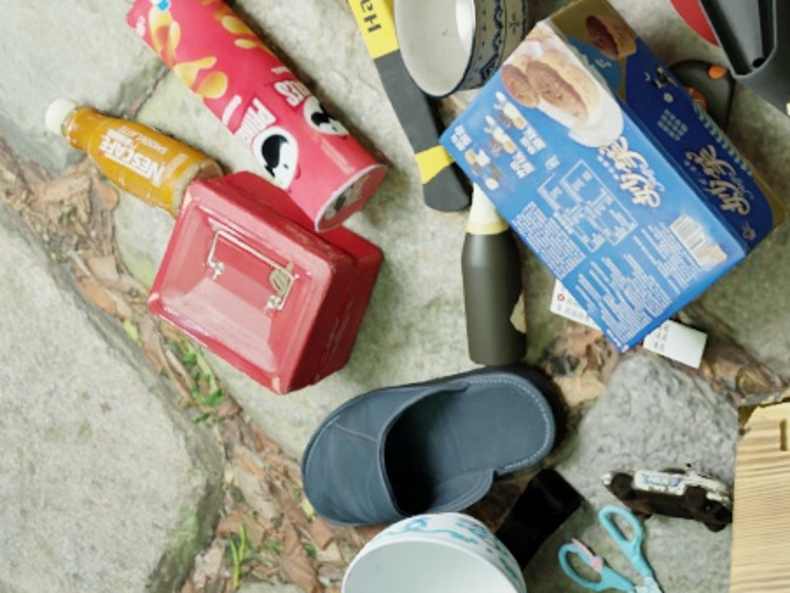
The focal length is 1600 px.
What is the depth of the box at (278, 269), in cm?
129.6
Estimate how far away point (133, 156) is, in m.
1.312
